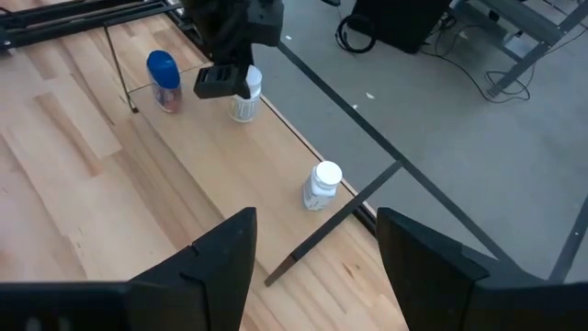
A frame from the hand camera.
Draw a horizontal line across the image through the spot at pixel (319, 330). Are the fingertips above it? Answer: Yes.
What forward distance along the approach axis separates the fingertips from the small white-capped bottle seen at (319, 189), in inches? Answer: 12 inches.
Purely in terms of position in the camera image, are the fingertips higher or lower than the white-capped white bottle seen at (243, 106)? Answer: In the camera image, the fingertips appear lower than the white-capped white bottle seen at (243, 106).
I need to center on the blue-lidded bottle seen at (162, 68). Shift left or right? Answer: Left.
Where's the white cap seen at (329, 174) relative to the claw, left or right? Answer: Right.
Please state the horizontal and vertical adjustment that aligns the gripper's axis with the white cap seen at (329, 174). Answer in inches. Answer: Move 2 inches right and 4 inches down.
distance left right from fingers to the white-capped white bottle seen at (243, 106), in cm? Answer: Left by 9 centimetres.
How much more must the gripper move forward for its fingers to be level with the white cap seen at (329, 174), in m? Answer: 0.30 metres.
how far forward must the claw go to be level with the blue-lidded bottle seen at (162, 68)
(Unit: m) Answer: 0.38 metres.
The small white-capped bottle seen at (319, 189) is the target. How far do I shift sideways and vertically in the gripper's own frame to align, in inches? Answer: Right by 1 inch, down by 5 inches.
